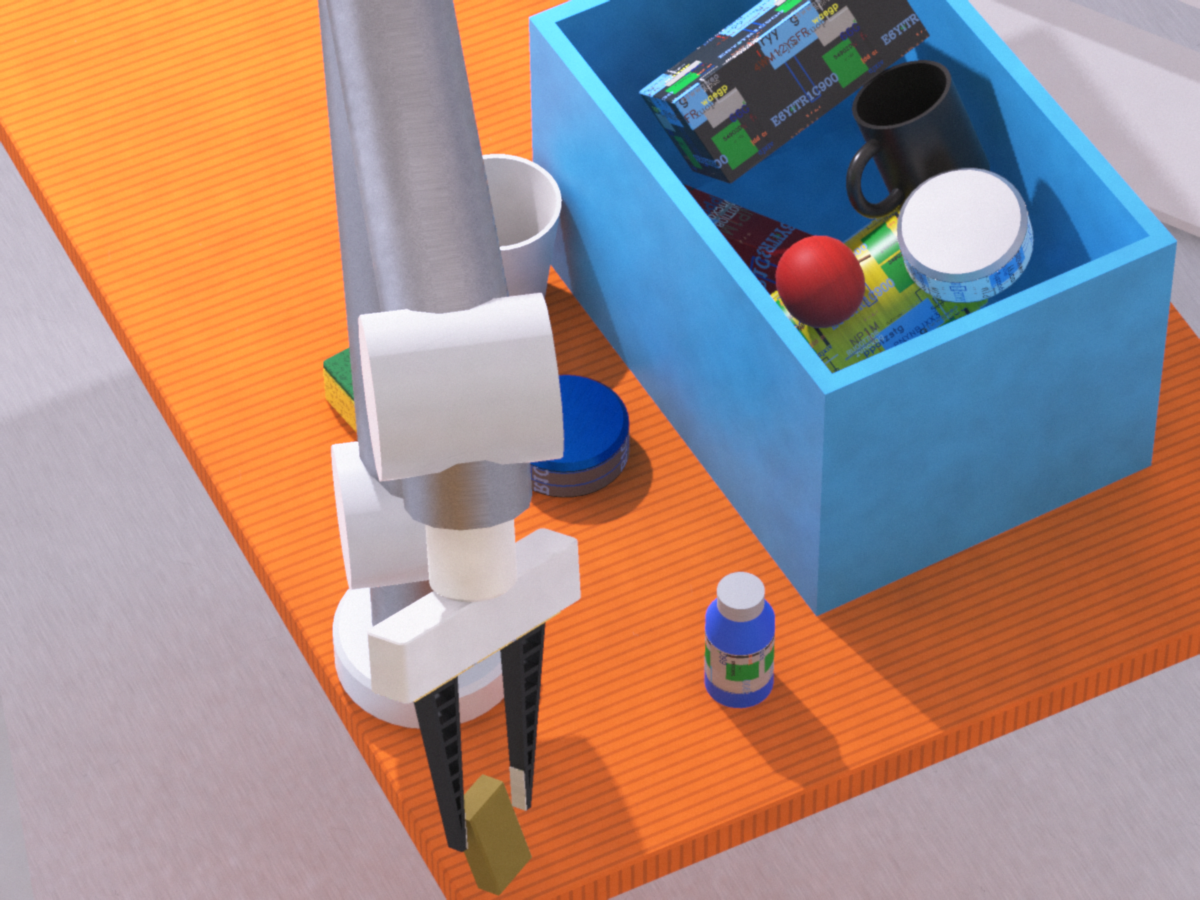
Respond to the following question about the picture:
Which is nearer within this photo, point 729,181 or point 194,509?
point 729,181

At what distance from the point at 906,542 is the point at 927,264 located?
0.607 ft

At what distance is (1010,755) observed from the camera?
4208mm

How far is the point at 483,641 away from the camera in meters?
2.834

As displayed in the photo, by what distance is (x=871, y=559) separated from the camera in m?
3.290

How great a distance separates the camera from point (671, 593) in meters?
3.317

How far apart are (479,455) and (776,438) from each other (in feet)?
1.679

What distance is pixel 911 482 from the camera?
325.2 cm

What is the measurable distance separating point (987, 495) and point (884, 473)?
0.107m

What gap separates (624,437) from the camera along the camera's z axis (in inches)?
132.36

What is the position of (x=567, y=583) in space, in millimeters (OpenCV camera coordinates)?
(-18, 76, 2884)

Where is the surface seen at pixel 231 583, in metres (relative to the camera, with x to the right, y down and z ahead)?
(-0.315, 0.114, 4.334)

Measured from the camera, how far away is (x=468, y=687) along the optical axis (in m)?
3.225

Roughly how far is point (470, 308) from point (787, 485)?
0.534 metres

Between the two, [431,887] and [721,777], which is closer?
[721,777]

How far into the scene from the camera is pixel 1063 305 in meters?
3.201
